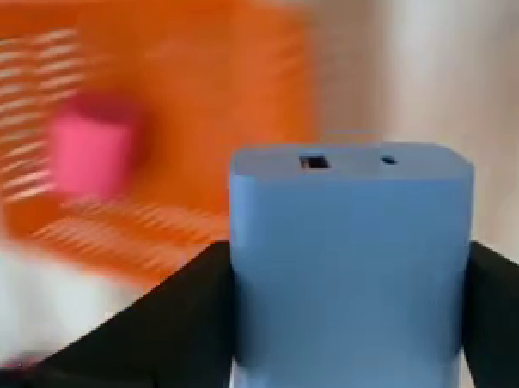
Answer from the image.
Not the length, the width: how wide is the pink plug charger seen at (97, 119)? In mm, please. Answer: 36 millimetres
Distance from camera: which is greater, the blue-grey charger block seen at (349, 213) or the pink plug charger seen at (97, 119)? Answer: The pink plug charger
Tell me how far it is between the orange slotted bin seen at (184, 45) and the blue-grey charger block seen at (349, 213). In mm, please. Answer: 170 millimetres
